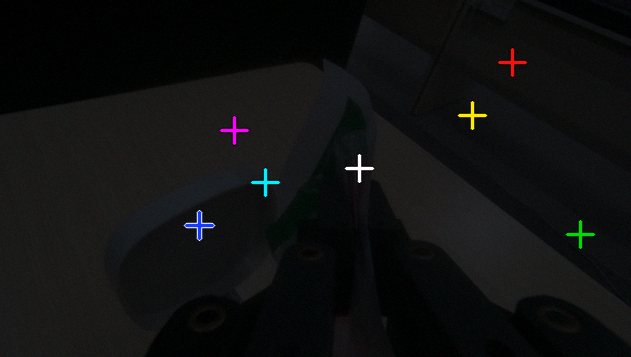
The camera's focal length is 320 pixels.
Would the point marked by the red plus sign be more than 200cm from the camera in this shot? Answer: No.
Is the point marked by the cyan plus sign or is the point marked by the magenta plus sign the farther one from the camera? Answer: The point marked by the magenta plus sign.
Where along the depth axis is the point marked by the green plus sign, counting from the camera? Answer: About 139.0cm.
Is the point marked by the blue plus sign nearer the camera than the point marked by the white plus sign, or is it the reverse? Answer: The point marked by the white plus sign.
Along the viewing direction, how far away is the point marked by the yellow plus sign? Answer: About 192.5cm.
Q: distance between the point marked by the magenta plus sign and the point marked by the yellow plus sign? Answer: About 185.5cm.
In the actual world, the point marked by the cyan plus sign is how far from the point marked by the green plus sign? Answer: About 173.6cm.
